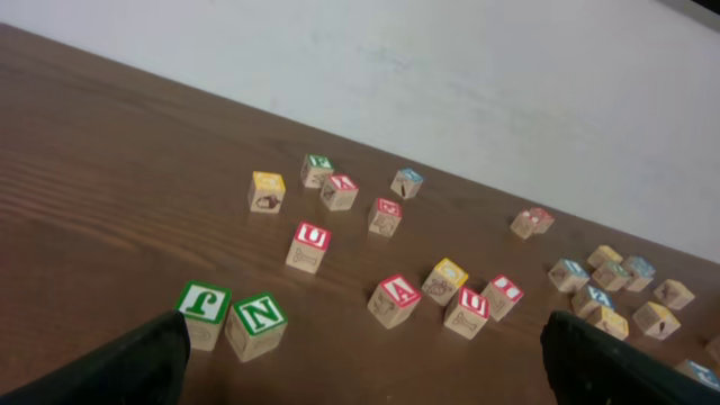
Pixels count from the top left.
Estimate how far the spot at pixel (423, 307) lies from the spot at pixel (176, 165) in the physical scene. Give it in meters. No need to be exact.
0.30 meters
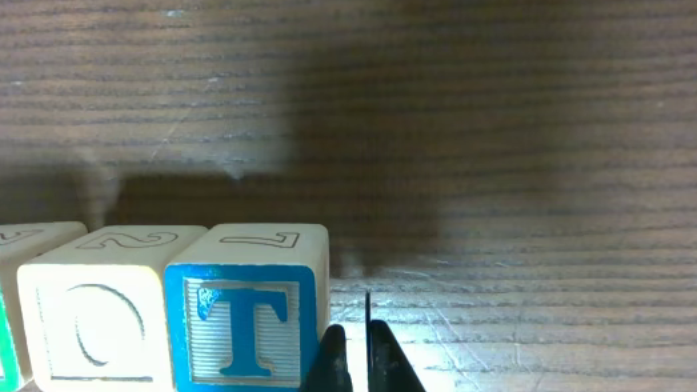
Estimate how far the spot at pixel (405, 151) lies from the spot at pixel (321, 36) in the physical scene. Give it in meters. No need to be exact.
0.03 meters
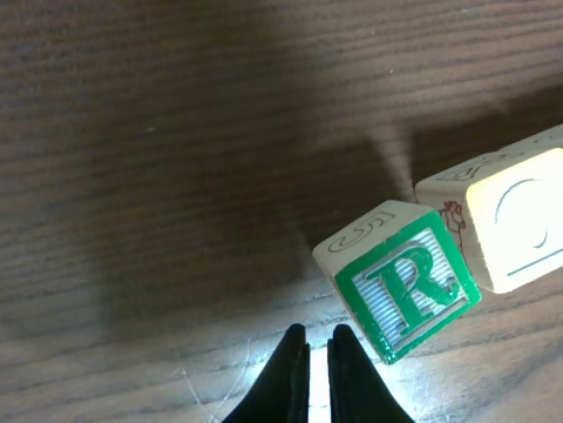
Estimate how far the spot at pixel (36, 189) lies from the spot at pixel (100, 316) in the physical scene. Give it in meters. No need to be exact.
0.04 meters
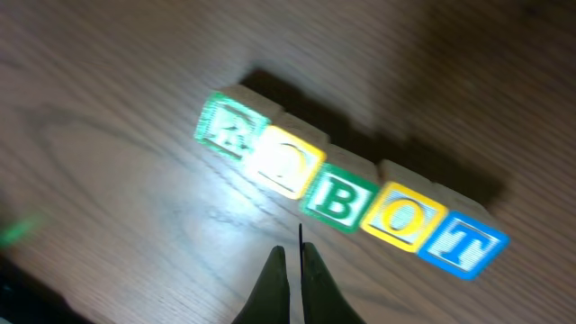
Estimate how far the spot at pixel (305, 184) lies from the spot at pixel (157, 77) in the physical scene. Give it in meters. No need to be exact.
0.11 meters
